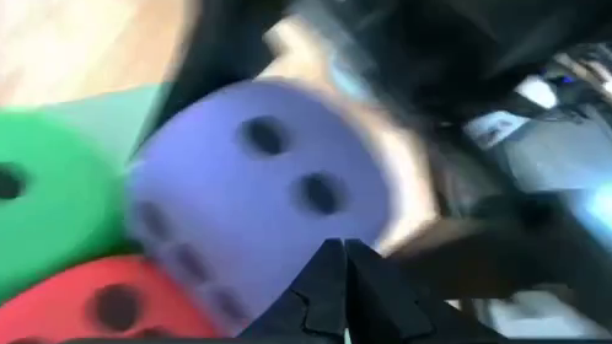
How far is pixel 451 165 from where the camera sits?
128 millimetres

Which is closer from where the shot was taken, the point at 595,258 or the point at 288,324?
the point at 288,324

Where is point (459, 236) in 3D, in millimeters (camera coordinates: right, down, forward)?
(44, 19, 114)

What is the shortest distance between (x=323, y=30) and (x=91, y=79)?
0.228 meters

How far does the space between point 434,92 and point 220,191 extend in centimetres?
7.0

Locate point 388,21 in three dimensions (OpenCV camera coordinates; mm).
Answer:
(24, -44, 118)

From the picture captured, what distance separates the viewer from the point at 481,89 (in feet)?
0.369

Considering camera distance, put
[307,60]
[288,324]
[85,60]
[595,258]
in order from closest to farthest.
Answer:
[288,324]
[595,258]
[85,60]
[307,60]

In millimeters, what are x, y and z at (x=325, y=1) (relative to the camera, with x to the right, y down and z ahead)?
(6, -55, 130)

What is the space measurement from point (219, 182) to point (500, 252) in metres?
0.084

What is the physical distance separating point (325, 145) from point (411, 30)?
0.043 m

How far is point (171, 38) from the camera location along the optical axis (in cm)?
36.8

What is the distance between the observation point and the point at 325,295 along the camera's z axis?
0.070 meters

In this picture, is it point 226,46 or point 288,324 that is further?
point 226,46

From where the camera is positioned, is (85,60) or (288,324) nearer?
(288,324)

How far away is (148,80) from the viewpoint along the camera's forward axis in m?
0.321

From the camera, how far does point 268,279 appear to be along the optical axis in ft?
0.380

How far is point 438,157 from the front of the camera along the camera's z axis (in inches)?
5.11

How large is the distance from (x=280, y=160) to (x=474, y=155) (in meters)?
0.062

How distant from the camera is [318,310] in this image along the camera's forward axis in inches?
2.55

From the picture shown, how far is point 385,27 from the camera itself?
4.70 inches

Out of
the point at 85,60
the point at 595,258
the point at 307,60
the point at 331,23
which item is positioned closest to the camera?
the point at 595,258

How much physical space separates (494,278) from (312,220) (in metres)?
0.055
